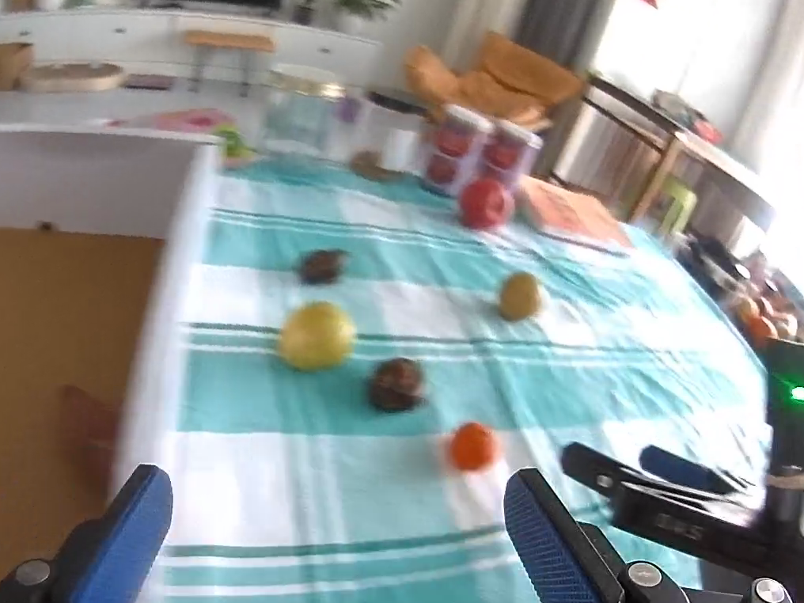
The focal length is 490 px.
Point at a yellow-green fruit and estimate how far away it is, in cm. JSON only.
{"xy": [316, 335], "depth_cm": 33.2}
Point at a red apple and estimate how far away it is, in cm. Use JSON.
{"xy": [483, 203], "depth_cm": 57.4}
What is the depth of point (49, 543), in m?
0.211
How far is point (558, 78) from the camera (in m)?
2.049
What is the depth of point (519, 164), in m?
0.637
